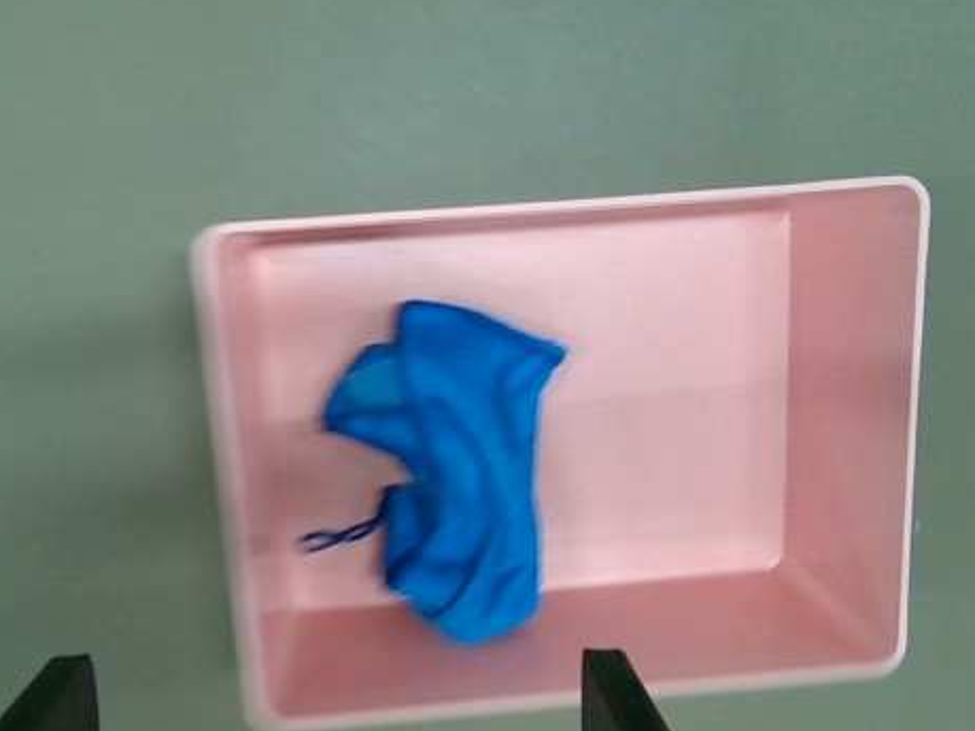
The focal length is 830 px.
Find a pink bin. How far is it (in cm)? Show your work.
Position in the image: (559, 670)
Edges: (222, 480), (914, 432)
Size in pixels = √((914 - 222)² + (480 - 432)²) = 694 px
Real size ≈ 32.9 cm
Depth = focal length · real size / size in pixels = 830 · 32.9 / 694 = 39.3 cm
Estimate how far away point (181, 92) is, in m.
0.431
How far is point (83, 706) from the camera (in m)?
0.144
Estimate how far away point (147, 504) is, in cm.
47.7
